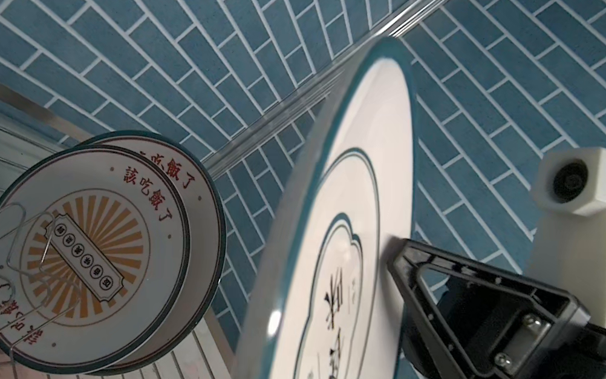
Give the depth of the surface at (463, 146) relative to the camera. Report lengths in centimeters.
Roughly 76.8 cm from the viewpoint.
Please compare the surface at (143, 275) and the surface at (184, 49) and say which is nearer to the camera.
the surface at (143, 275)
If I'm looking through this camera, how far away is the surface at (263, 335), in centimeters?
6.9 cm.
So how far away from us is the surface at (605, 5) in this picture, in centimeters?
Close to 77.4 cm.
What is the distance between the camera and the surface at (49, 28), in centimeters?
45.9 cm.
How far from the camera would you say the surface at (267, 291) is, in centimeters?
Around 7.3 cm.
how far apart the surface at (263, 335) and the surface at (605, 5)
Report lengths in centimeters.
Roughly 89.8 cm in a straight line.
